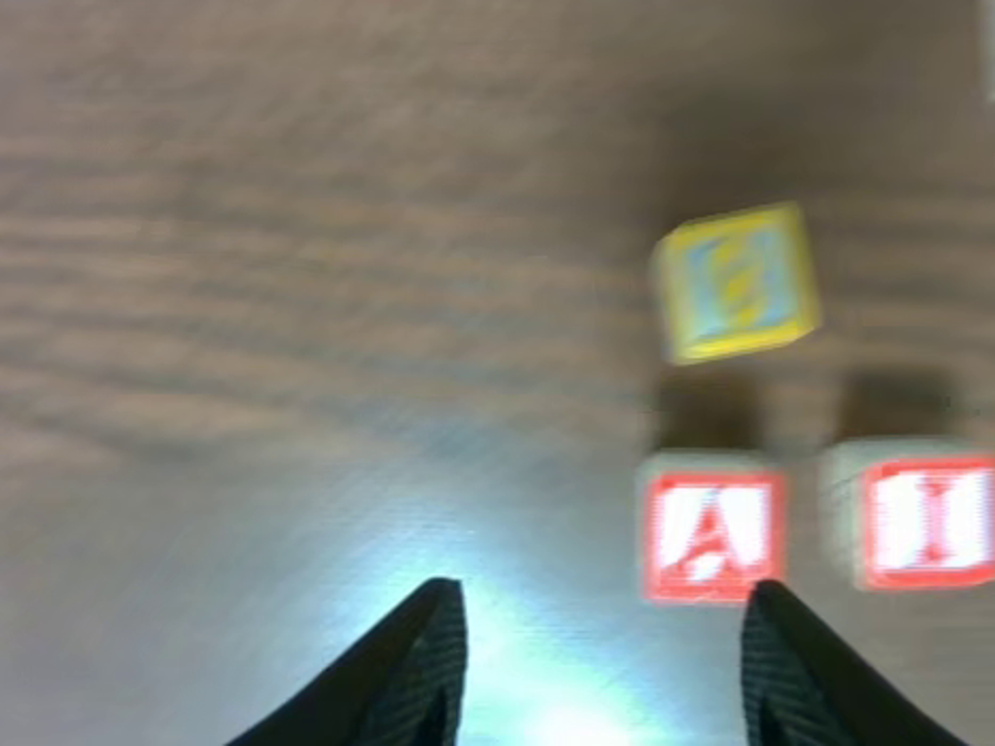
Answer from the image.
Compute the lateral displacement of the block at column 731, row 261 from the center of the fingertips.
Maybe 3.1 cm right.
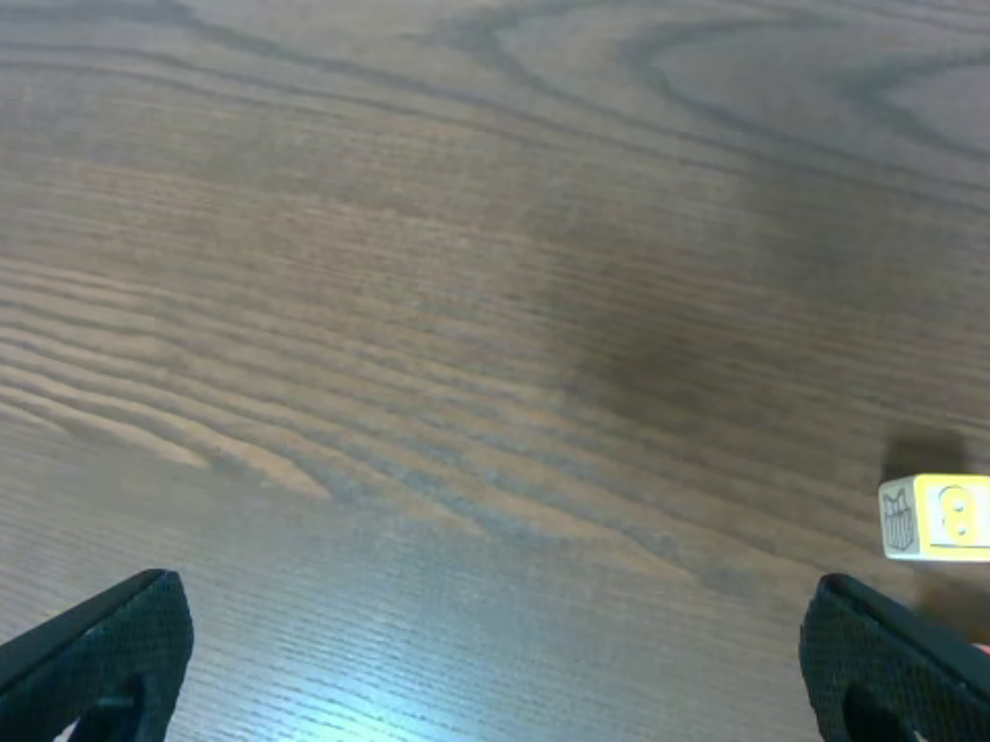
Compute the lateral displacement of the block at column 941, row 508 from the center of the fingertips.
Maybe 16.4 cm right.
